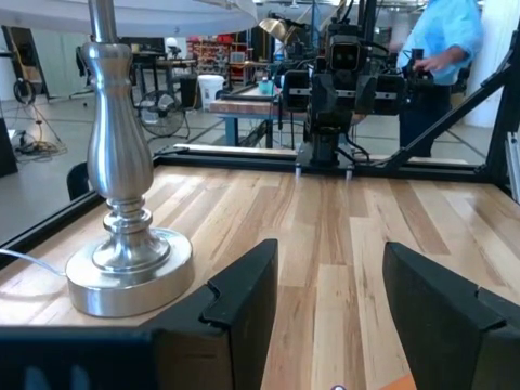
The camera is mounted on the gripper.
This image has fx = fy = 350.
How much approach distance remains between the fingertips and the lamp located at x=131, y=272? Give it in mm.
Close to 213 millimeters.
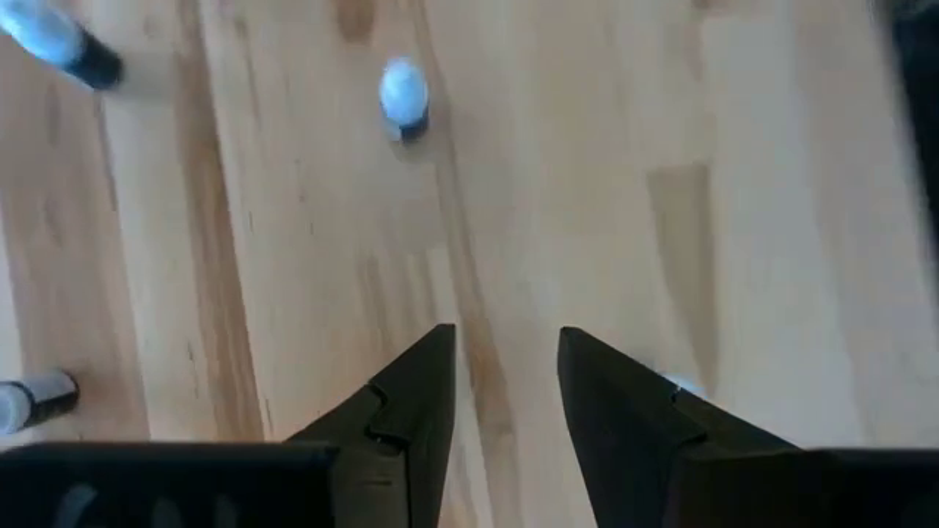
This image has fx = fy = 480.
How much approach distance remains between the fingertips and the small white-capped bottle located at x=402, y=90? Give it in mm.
Close to 91 millimeters.
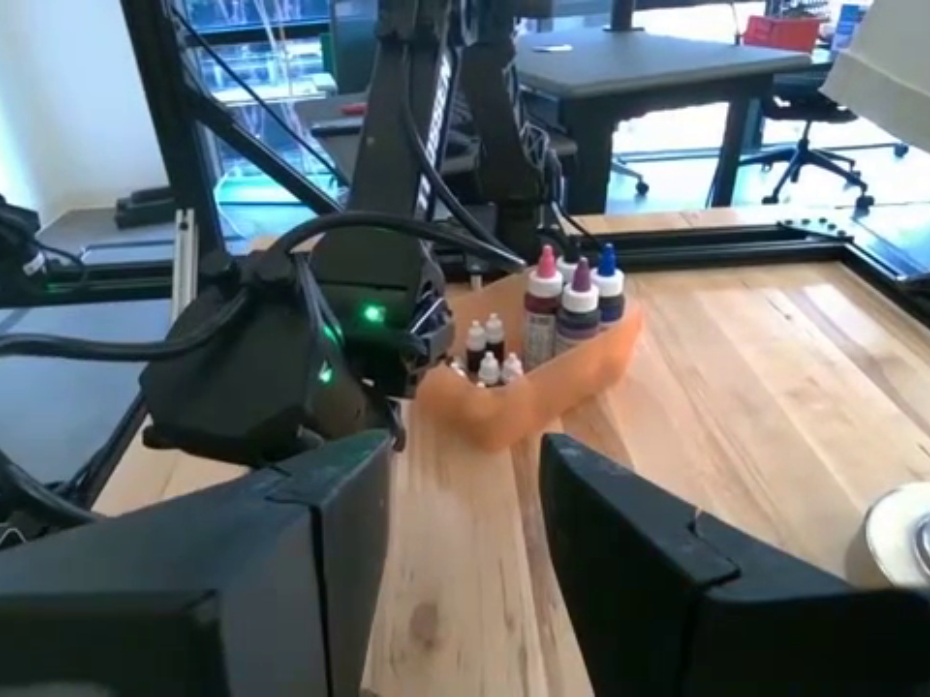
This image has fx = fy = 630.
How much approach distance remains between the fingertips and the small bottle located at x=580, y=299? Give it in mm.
Close to 375 millimeters.
